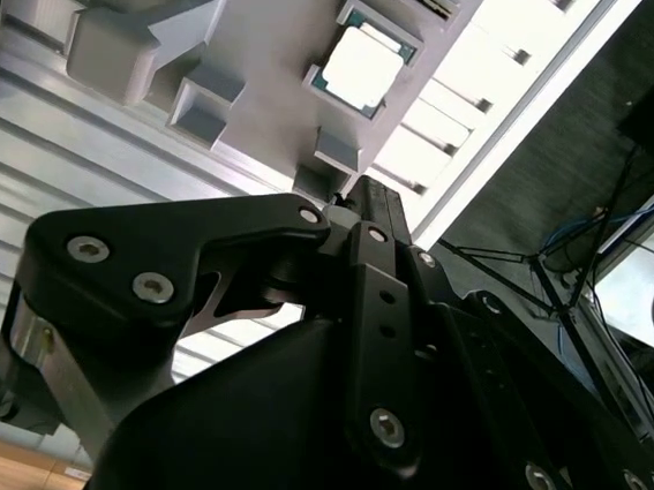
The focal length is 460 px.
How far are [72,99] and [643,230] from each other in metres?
1.309

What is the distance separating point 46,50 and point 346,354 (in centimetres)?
35.0

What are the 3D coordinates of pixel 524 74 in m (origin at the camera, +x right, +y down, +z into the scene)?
(0.137, -0.119, 0.310)

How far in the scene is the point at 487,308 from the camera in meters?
0.114

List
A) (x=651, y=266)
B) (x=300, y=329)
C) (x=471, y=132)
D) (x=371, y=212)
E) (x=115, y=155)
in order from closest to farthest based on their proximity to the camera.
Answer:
(x=300, y=329), (x=371, y=212), (x=471, y=132), (x=115, y=155), (x=651, y=266)

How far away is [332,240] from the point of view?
4.61 inches

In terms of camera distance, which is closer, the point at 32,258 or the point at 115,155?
the point at 32,258

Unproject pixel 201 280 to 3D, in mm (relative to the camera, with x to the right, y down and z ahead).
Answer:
(-26, 7, 96)

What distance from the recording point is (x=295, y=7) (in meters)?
0.289

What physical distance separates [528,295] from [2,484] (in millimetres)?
1175

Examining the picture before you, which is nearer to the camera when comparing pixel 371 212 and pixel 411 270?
pixel 411 270

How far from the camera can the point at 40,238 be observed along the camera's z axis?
0.073 m

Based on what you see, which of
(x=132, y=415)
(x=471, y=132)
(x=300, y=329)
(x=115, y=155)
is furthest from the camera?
(x=115, y=155)

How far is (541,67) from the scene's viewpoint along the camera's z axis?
306 millimetres

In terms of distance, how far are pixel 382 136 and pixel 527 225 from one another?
1.154 m

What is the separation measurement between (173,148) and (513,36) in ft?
0.850

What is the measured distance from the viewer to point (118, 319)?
0.223 ft

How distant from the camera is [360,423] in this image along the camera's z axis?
0.205 ft

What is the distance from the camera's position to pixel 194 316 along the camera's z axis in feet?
0.317

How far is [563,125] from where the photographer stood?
3.802 ft

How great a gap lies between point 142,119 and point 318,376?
323 mm

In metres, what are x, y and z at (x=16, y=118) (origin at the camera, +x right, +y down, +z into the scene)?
(-0.236, -0.097, 0.349)

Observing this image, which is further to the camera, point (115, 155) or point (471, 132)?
point (115, 155)
